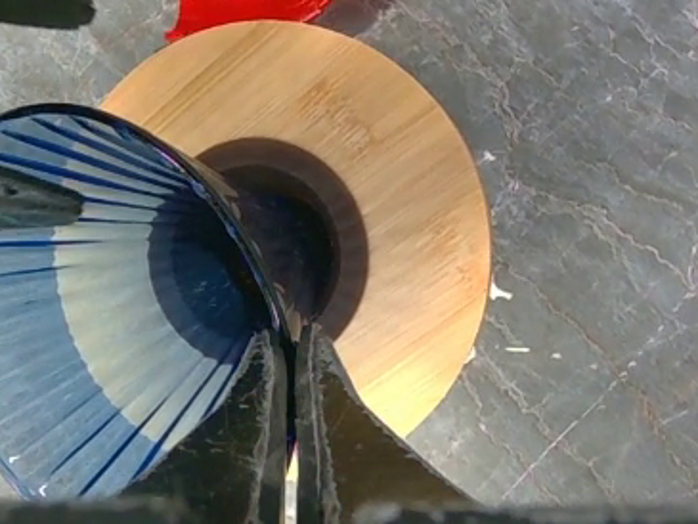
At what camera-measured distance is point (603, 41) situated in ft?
0.918

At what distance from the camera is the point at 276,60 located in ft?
0.684

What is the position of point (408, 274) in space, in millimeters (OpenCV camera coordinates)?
(14, 3, 206)

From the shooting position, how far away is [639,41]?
277 millimetres

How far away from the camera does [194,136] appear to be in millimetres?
215

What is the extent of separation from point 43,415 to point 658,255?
0.658ft

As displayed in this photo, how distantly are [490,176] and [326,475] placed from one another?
21.9 cm

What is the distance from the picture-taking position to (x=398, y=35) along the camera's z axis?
11.64 inches

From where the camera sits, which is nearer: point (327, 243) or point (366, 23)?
point (327, 243)

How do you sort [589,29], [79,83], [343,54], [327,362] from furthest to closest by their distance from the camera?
[79,83] → [589,29] → [343,54] → [327,362]

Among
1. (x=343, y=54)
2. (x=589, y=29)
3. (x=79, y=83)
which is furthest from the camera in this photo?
(x=79, y=83)

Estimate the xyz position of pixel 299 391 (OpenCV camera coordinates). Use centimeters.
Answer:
(-0.7, 1.8, 11.6)

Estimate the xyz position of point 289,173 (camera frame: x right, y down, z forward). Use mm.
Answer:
(-15, -23, 210)

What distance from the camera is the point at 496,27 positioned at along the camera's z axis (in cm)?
28.8

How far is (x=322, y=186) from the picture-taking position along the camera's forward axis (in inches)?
8.21

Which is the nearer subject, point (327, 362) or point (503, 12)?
point (327, 362)

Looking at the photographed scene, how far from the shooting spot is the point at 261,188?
21.3cm

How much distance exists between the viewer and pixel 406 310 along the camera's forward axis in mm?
206

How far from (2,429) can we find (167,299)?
5.0 centimetres

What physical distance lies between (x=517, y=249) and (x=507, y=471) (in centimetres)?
7.9

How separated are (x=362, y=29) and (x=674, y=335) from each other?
0.151 m

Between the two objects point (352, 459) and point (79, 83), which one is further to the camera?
point (79, 83)

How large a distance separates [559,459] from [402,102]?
15.3 cm
